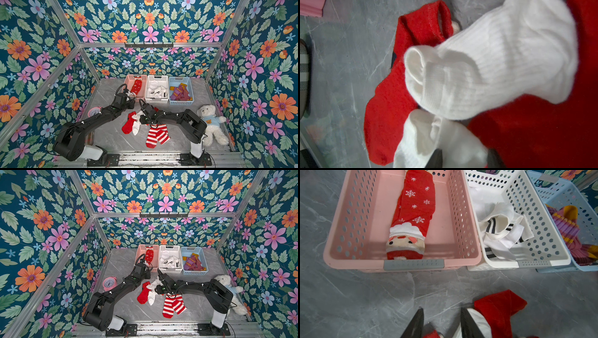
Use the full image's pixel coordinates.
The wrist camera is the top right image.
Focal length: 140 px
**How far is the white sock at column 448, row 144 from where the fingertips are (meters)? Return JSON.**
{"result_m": 0.011}

